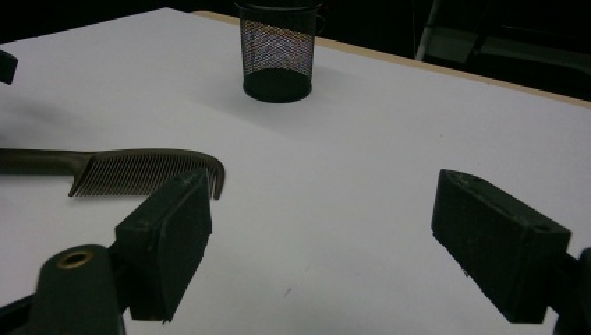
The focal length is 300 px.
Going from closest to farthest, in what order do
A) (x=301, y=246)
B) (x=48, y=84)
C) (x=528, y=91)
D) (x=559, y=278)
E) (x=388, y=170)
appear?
(x=559, y=278) → (x=301, y=246) → (x=388, y=170) → (x=48, y=84) → (x=528, y=91)

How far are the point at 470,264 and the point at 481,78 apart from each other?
18.62 inches

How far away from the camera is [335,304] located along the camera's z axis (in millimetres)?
172

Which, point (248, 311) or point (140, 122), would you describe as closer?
point (248, 311)

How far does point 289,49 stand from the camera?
0.305m

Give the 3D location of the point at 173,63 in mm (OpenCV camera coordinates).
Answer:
(-164, -140, 408)

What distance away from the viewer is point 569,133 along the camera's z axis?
0.322m

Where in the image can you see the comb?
[138, 170]

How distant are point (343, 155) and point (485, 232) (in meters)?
0.204

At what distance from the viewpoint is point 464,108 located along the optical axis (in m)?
0.353

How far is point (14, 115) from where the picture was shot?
0.298 meters

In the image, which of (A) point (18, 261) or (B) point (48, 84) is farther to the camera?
(B) point (48, 84)

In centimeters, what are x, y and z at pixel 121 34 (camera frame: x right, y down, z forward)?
(-27.8, -21.3, 48.3)

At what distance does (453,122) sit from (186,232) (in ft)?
1.078

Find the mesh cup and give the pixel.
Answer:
[279,53]

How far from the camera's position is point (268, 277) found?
0.601ft

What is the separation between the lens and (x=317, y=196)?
236 mm

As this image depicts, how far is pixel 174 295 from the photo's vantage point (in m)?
0.070

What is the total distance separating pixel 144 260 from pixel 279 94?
0.290 m
